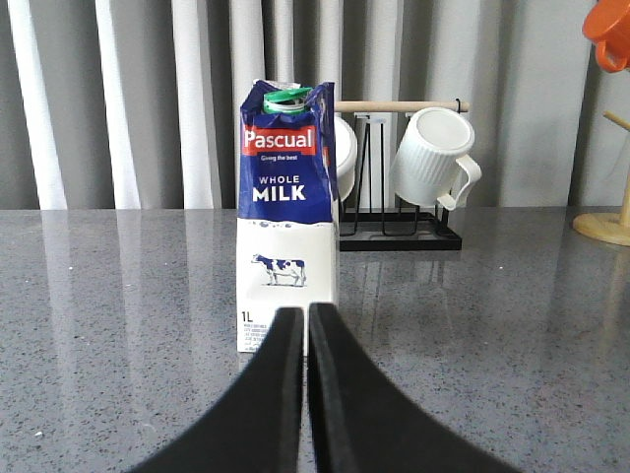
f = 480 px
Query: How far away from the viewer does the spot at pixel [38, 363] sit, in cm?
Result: 35.8 centimeters
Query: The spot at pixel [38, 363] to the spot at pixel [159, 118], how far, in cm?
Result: 48.6 centimeters
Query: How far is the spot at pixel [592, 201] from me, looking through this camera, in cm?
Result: 84.7 centimeters
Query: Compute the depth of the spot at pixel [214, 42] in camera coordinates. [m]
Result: 0.736 meters
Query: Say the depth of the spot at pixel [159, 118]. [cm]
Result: 76.6 centimeters
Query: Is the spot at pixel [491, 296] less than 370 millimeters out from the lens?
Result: nope
